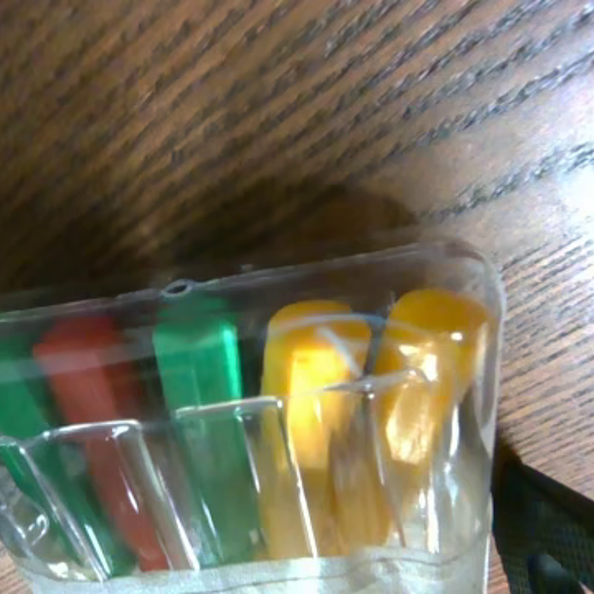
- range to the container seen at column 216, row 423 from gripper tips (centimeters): 3.7
